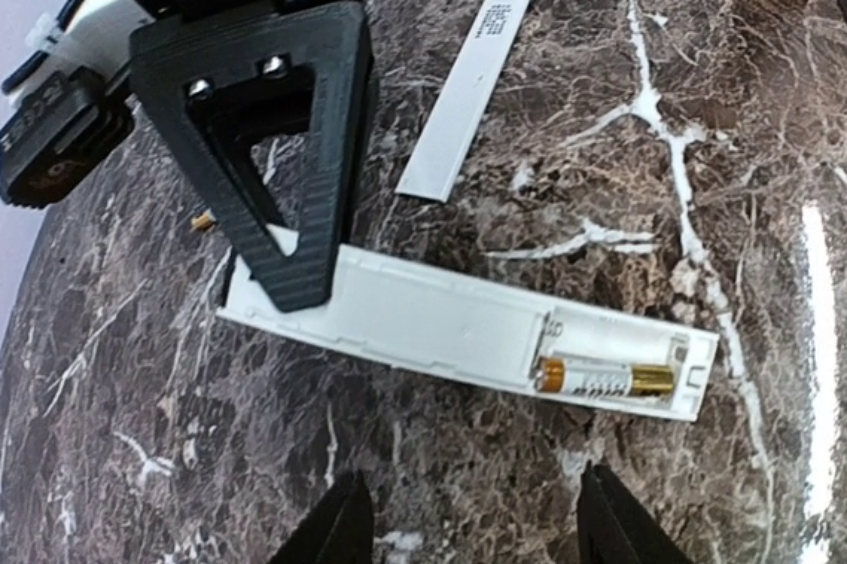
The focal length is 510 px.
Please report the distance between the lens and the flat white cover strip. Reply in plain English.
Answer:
About 0.261 meters from the camera.
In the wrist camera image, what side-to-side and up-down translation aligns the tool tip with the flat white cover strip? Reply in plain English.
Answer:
0.002 meters left and 0.046 meters up to line up with the flat white cover strip.
